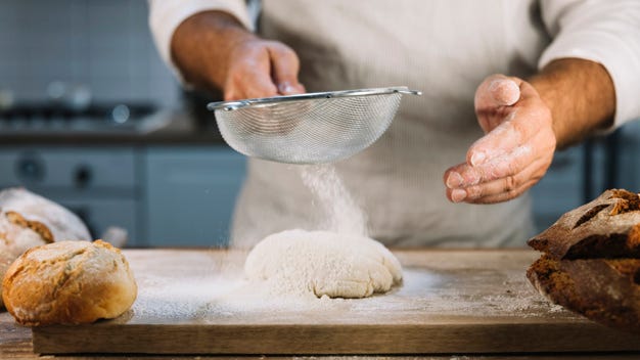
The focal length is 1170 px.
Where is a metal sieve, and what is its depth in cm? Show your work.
Location: (309, 123)
Edge pixels: (221, 133), (419, 94)
Apparent size = √((419 − 221)² + (133 − 94)²) = 202 px
True size ≈ 20.0 cm
Distance = focal length × true size ÷ apparent size = 1170 × 20.0 ÷ 202 = 115.8 cm
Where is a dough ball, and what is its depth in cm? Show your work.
Location: (322, 264)
Edge pixels: (246, 258), (400, 270)
Apparent size = √((400 − 246)² + (270 − 258)²) = 154 px
True size ≈ 14.8 cm
Distance = focal length × true size ÷ apparent size = 1170 × 14.8 ÷ 154 = 112.4 cm
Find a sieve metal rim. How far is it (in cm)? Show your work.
Location: (309, 96)
Edge pixels: (207, 106), (421, 92)
Apparent size = √((421 − 207)² + (106 − 92)²) = 214 px
True size ≈ 20.6 cm
Distance = focal length × true size ÷ apparent size = 1170 × 20.6 ÷ 214 = 112.6 cm
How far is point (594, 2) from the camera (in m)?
1.365
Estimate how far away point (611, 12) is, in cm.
134.6
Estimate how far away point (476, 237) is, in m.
1.479
